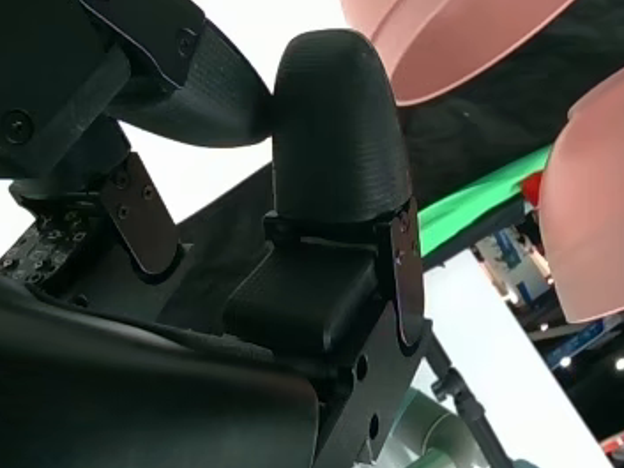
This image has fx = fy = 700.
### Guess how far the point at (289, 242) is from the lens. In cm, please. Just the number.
12.3

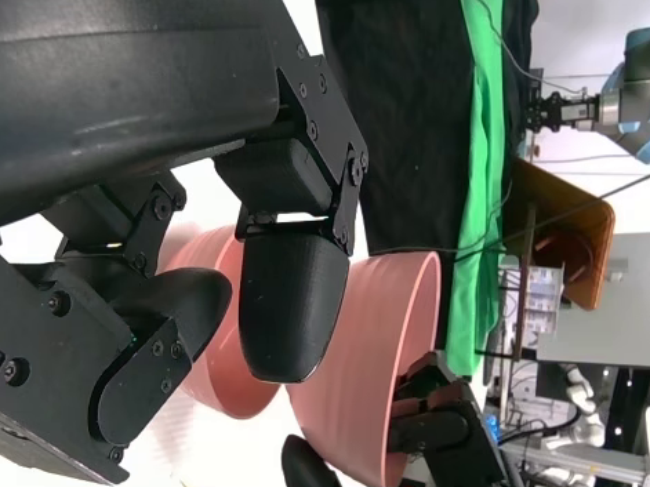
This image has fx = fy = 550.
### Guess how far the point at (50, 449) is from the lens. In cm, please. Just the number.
8.3

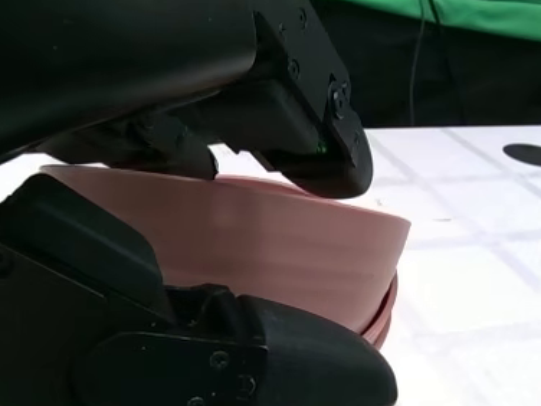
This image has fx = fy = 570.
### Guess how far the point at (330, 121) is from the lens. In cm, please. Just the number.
13.6

